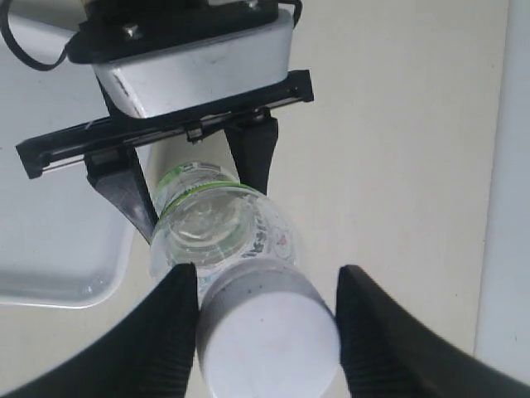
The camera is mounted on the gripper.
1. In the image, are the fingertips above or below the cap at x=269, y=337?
Above.
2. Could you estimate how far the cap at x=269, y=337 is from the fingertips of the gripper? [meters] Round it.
Approximately 0.02 meters.
